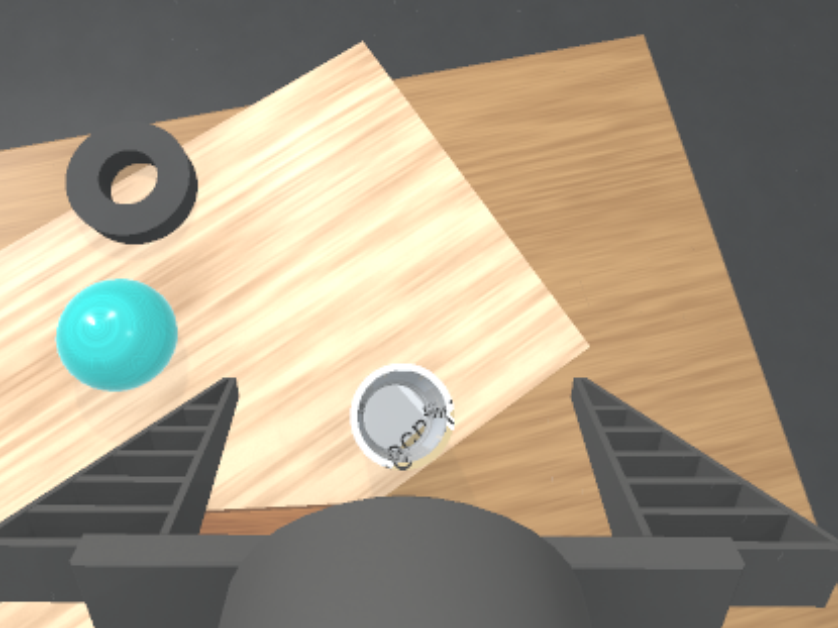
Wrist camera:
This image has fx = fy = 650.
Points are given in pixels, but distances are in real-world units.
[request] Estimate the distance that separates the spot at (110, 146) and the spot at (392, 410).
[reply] around 21.5 cm
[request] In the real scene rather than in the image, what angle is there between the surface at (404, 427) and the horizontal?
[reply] around 0°
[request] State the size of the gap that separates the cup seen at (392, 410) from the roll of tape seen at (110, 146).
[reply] around 14.2 cm
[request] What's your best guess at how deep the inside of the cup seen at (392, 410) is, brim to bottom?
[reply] around 6.4 cm
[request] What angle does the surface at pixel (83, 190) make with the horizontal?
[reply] around 0°
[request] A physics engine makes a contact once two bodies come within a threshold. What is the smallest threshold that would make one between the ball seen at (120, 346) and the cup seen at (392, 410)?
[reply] around 9.7 cm
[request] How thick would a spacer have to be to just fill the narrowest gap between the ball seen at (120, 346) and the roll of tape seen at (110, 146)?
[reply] around 2.8 cm
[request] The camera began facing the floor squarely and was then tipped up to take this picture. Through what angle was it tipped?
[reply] around 11°
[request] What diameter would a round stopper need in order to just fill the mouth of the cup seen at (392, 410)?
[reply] around 4.0 cm
